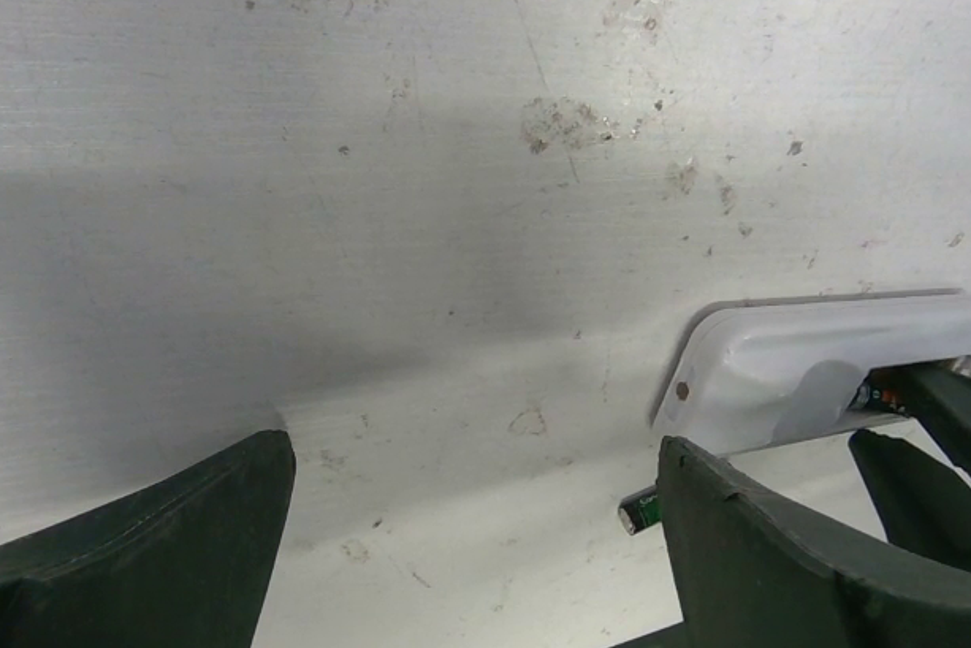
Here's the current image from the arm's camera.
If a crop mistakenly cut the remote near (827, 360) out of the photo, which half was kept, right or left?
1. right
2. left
2.
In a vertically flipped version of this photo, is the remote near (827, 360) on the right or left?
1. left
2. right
2.
